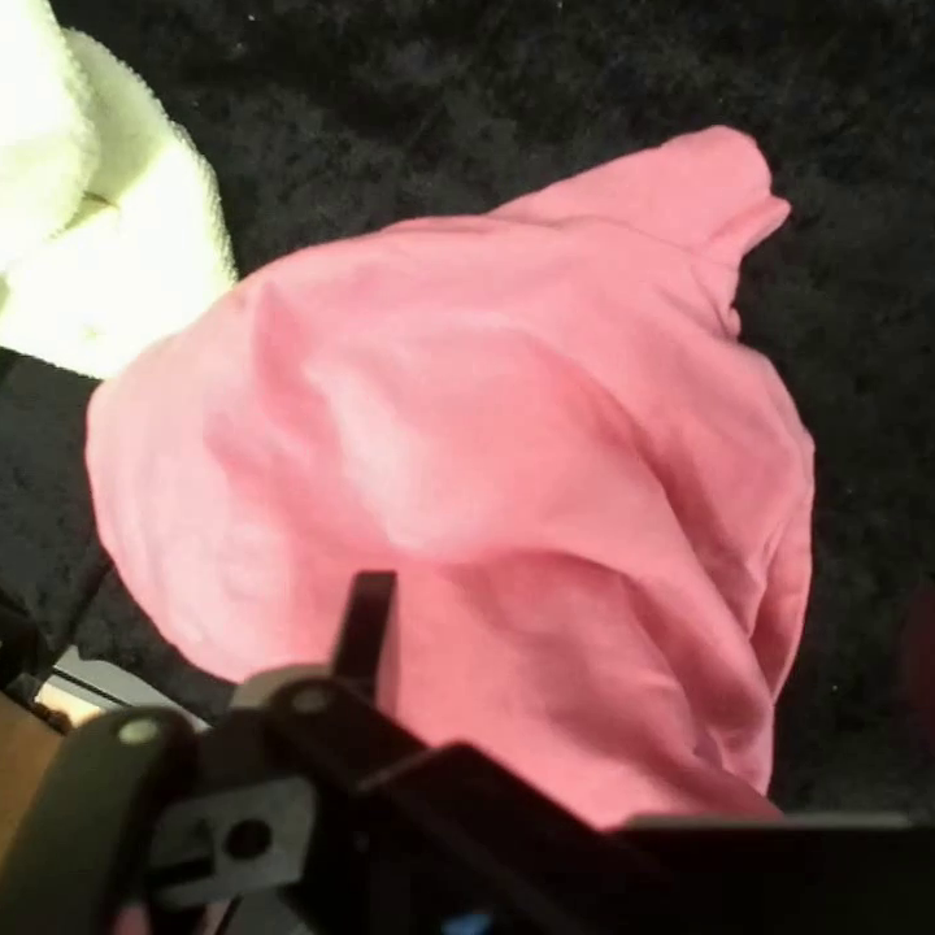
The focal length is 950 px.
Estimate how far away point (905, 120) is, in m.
0.23
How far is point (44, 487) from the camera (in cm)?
31.0
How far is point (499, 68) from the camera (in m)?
0.24
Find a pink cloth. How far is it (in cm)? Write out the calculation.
Pixel: (464, 407)
Edge pixels: (101, 534), (811, 464)
Span in the image = √((811 - 101)² + (534 - 464)²) = 713 px
Physical span ≈ 17.6 cm
Depth = focal length · physical span / span in the image = 950 · 17.6 / 713 = 23.5 cm
